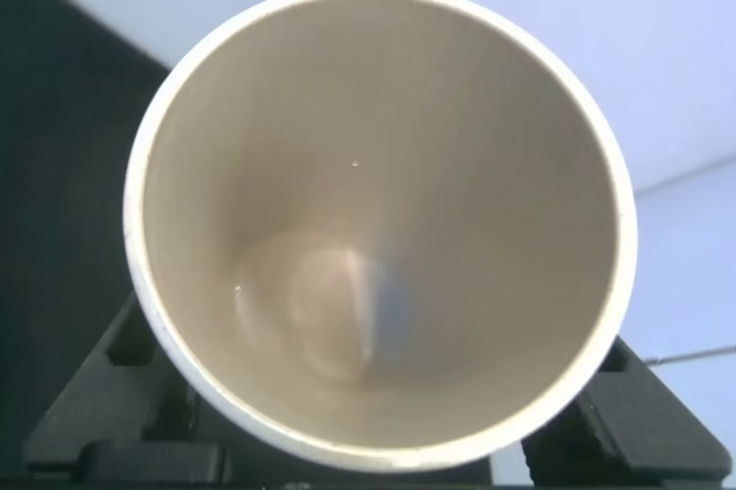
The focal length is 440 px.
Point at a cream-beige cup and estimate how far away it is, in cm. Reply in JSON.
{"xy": [382, 177], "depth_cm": 12.2}
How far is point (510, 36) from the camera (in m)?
0.078
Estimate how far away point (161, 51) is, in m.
0.454
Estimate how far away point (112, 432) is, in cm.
6.6
